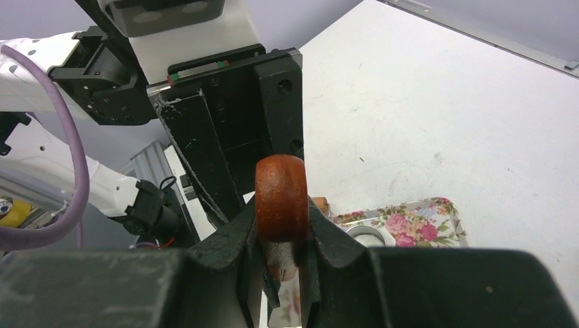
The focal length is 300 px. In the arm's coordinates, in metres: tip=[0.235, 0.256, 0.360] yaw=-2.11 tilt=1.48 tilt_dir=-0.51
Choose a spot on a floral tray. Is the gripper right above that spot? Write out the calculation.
Floral tray: at (422, 223)
Where the gripper would land: (373, 308)
Error right in the picture ≈ 0.094 m
Error up in the picture ≈ 0.113 m
Picture right, in the arm's axes = (cos(yaw), sin(yaw)) = (cos(-2.11), sin(-2.11)) = (-0.513, -0.858)
Picture up, in the arm's axes = (-sin(yaw), cos(yaw)) = (0.858, -0.513)
Move = error right · picture right + error up · picture up = 0.094 · (-0.513, -0.858) + 0.113 · (0.858, -0.513) = (0.049, -0.139) m
Goal = tip + move = (0.235, 0.256) + (0.049, -0.139) = (0.284, 0.117) m
Distance to move = √(0.049² + (-0.139)²) = 0.147 m
Lined up (within 0.02 m)? 0.147 ≥ 0.02, so no
